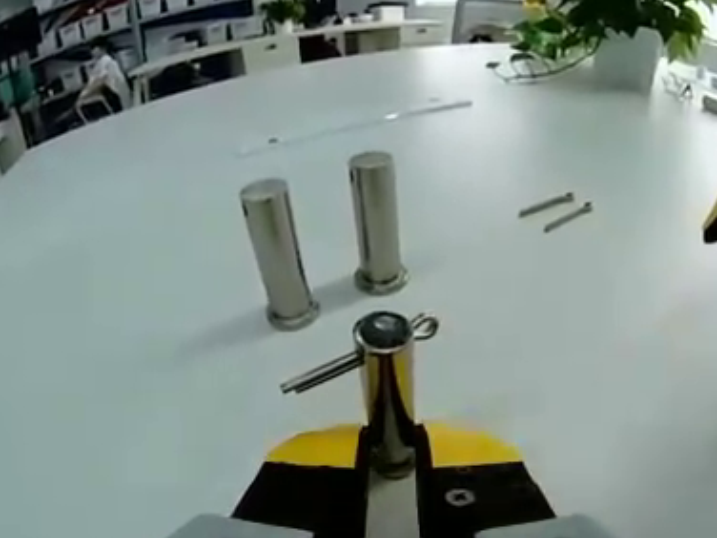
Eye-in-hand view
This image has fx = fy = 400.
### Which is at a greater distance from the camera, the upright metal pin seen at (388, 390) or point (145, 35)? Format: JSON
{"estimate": "point (145, 35)"}

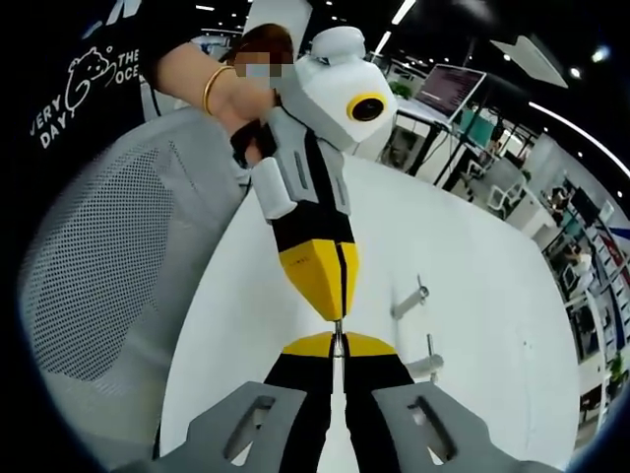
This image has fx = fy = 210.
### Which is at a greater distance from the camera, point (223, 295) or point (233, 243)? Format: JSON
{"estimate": "point (233, 243)"}

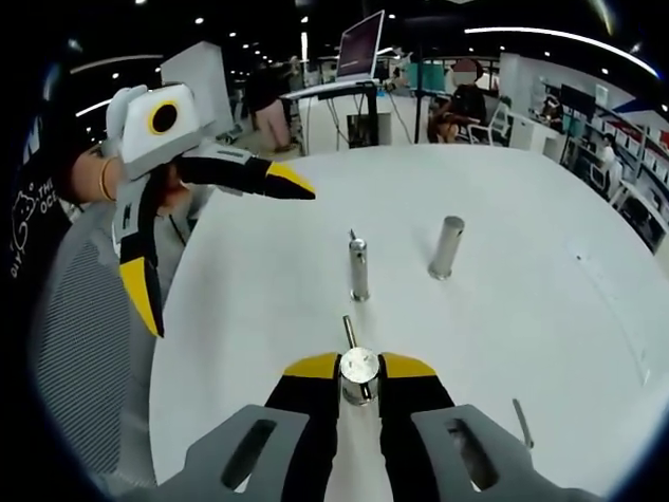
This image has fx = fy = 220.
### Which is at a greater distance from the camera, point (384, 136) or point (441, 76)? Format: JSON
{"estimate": "point (384, 136)"}

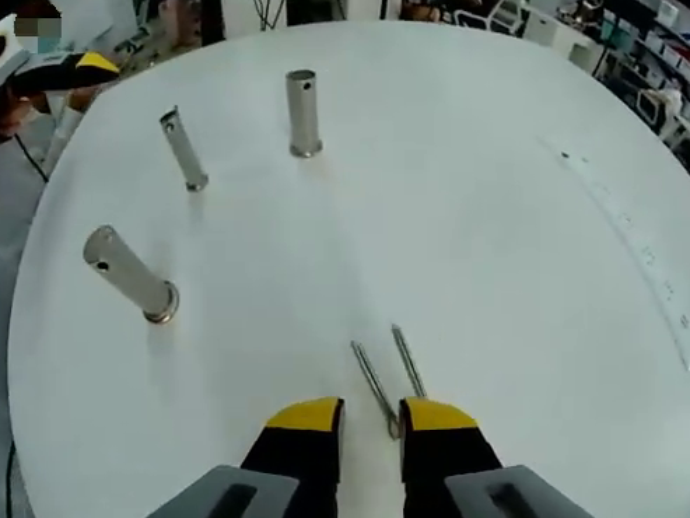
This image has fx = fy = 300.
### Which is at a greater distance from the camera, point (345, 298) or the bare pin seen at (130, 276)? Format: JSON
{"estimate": "point (345, 298)"}

